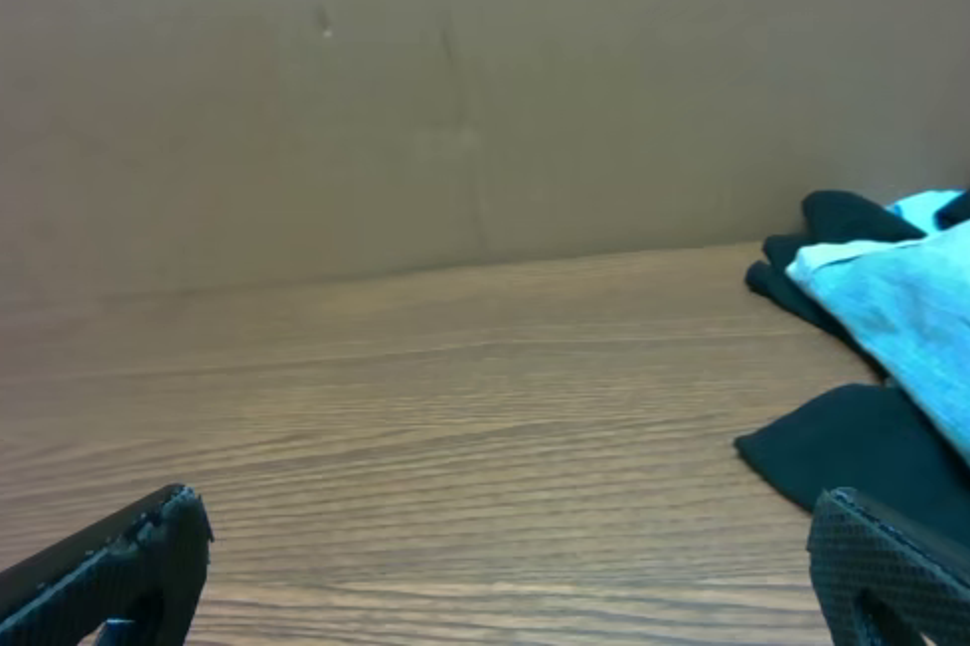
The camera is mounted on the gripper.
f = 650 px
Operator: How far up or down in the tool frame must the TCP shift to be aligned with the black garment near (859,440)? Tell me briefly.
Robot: It's 143 mm down in the gripper's frame.
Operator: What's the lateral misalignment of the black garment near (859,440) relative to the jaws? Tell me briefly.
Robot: I'd say 185 mm to the right.
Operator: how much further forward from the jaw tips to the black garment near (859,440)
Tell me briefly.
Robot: Still 203 mm.
